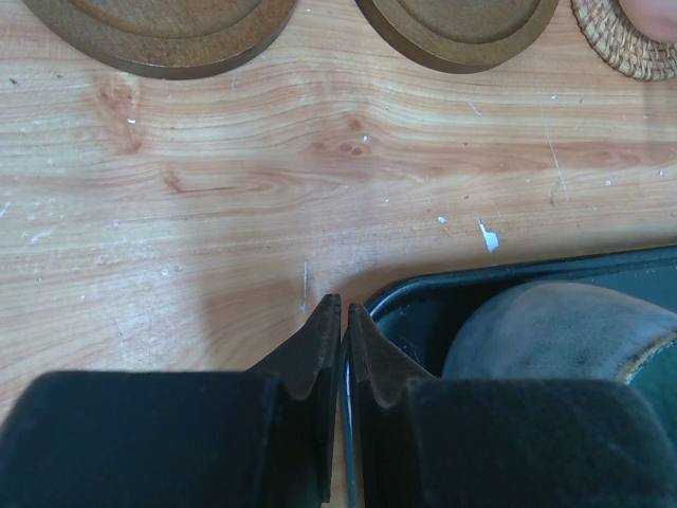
What's the 3D distance the spot at pixel <613, 105> to the tan woven coaster near <625, 41> (mm)? No need to be exact. Just the number.
31

camera to the spot at pixel <505, 254> distance pls
[mm] No need to be exact. Just the number.
204

How far does the tan woven coaster near <625, 41> lie from the point of view of this shot (mm)? No need to be exact. Just the number.
212

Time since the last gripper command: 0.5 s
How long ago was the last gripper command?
0.5 s

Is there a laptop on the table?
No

Has the spot at pixel <245, 103> got more than 80 mm of space between it and the camera?
Yes.

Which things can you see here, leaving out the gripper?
Two round brown wooden pieces, a woven mat, a pinkish object, a dark bin, a grayish rounded dish, and a wood-look table

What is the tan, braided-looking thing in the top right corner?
It is a woven coaster or mat.

